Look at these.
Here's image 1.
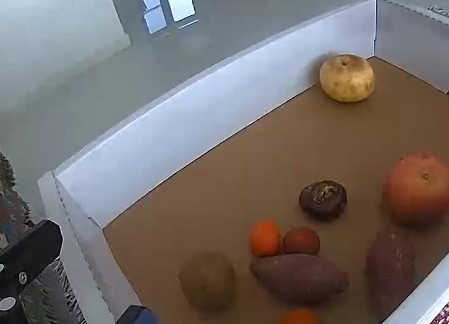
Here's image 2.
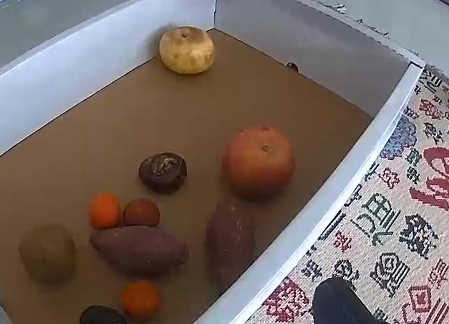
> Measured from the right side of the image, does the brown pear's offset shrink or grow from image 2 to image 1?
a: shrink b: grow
a: shrink
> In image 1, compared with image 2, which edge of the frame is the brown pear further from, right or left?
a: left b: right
a: left
